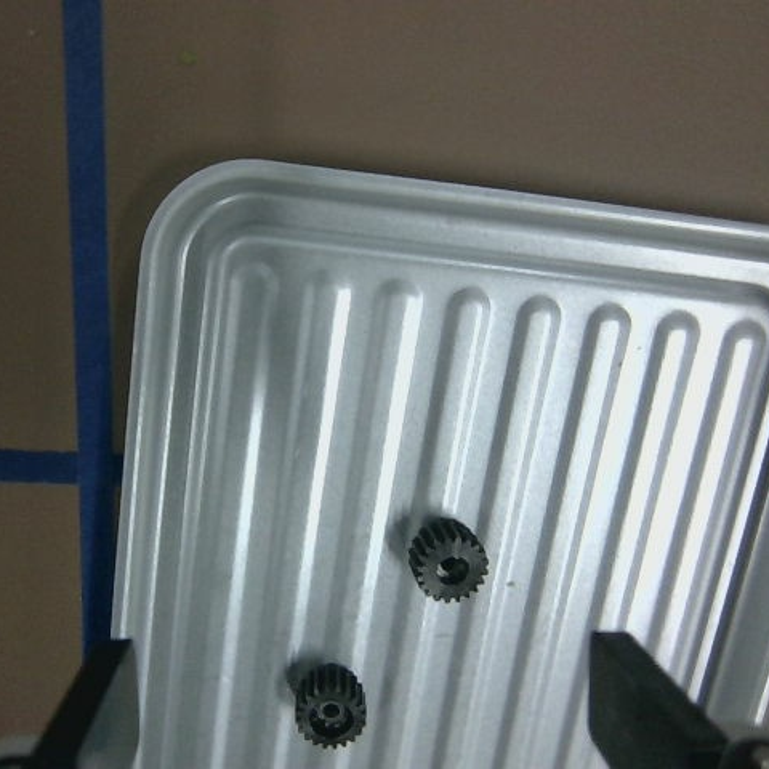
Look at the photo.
Question: Euclidean distance, fingertips → the tray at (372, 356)?
A) 0.152 m
B) 0.084 m
Answer: B)

Question: Vertical offset of the gear at (447, 553) w.r.t. gripper axis, end-effector frame. Measure in m.
Answer: 0.004 m up

Question: The gripper needs to line up with the gear at (447, 553); what side-to-side move does that take?
A) 0.029 m left
B) 0.029 m right
Answer: B)

